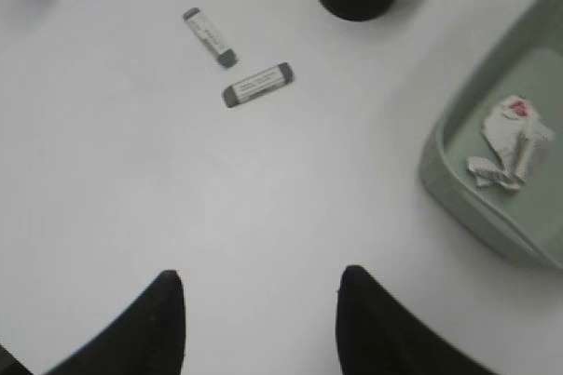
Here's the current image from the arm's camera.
In this photo, is the gripper on the left or the right side of the basket at pixel (469,205)?
Answer: left
If the gripper moves right, does it get farther from the waste paper at pixel (510,142)?
Answer: no
Considering only the image's vertical axis, to reach the waste paper at pixel (510,142), which way does the basket at pixel (469,205) need to move?
Answer: up
